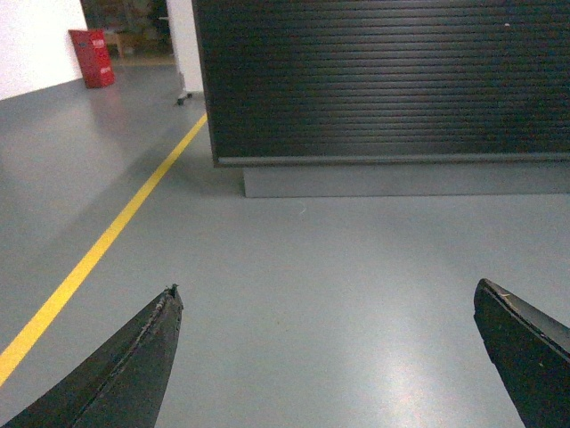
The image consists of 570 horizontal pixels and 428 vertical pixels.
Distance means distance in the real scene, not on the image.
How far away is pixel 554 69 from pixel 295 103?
0.83m

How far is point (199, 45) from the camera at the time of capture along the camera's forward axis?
1118 mm

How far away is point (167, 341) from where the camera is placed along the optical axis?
9.5 cm

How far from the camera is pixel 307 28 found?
3.538ft

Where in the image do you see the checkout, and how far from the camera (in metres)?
[383,80], 1.146 metres

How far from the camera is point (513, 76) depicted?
3.764ft

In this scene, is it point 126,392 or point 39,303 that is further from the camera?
point 39,303

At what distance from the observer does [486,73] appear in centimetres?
113.3

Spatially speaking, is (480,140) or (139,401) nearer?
(139,401)

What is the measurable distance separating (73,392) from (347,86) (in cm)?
120.8

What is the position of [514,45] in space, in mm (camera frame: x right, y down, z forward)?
(681, -544, 1096)

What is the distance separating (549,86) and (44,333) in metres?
1.62

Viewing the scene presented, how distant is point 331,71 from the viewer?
1.14 metres

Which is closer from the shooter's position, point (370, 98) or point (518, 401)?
point (518, 401)

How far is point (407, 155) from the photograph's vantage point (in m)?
1.27

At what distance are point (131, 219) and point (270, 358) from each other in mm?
798

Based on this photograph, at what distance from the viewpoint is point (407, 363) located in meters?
0.76

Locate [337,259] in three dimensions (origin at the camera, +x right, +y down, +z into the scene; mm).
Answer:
(134, 116, 1093)
